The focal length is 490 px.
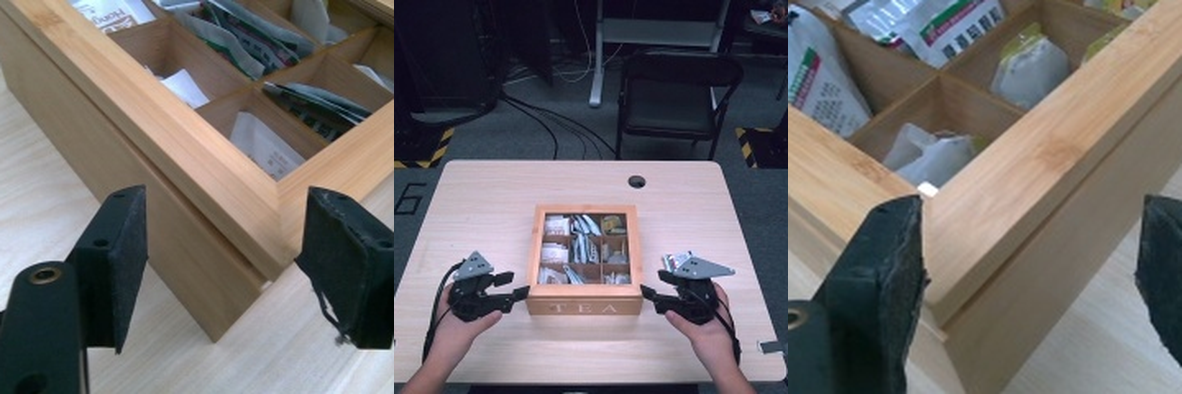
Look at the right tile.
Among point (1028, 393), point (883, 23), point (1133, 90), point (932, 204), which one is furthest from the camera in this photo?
point (883, 23)

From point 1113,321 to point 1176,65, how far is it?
0.338 feet

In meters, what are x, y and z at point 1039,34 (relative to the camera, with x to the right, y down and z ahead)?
(0.026, -0.076, 0.228)

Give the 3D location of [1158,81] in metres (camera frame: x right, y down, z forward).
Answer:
(0.057, -0.038, 0.158)

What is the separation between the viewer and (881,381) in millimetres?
71

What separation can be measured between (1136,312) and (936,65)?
133 millimetres

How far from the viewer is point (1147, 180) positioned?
21.0cm

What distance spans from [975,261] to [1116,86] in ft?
0.252

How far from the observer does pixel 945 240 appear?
0.402 ft

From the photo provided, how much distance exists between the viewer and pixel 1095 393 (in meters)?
0.183

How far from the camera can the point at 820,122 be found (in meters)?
0.202

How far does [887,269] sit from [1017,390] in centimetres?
13.5

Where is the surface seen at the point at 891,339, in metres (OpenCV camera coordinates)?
(-0.014, 0.021, 0.073)

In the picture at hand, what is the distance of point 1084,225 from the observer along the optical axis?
0.559 feet

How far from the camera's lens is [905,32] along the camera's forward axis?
202 millimetres

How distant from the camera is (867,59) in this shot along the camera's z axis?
0.734 feet

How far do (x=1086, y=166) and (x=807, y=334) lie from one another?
0.100 meters

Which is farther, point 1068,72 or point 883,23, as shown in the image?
point 1068,72

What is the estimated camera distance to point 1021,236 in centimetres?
12.9

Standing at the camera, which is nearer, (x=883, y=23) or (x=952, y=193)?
(x=952, y=193)

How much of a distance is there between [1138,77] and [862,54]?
5.00 inches

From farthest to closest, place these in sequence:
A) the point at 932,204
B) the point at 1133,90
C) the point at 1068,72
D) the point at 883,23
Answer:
the point at 1068,72 > the point at 883,23 > the point at 1133,90 > the point at 932,204

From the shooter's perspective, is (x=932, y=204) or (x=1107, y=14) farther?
(x=1107, y=14)
